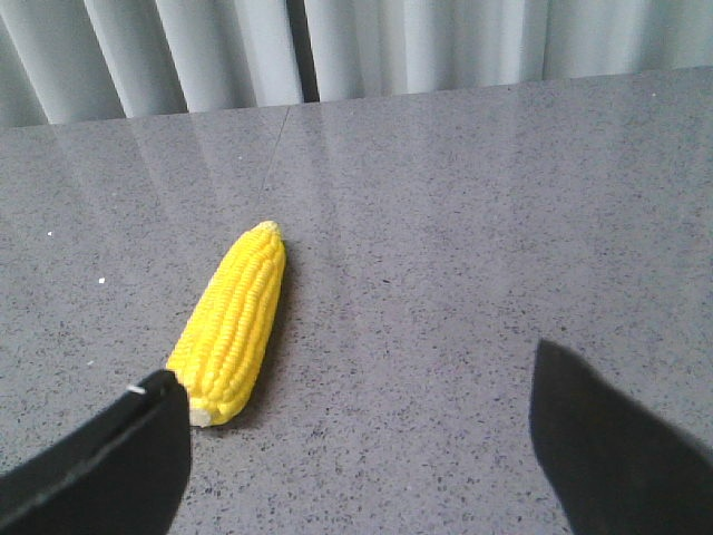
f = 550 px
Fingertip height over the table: 6.6 inches
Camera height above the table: 10.4 inches
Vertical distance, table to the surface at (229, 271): 1.8 inches
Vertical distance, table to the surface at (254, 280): 1.6 inches
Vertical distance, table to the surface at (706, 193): 0.0 inches
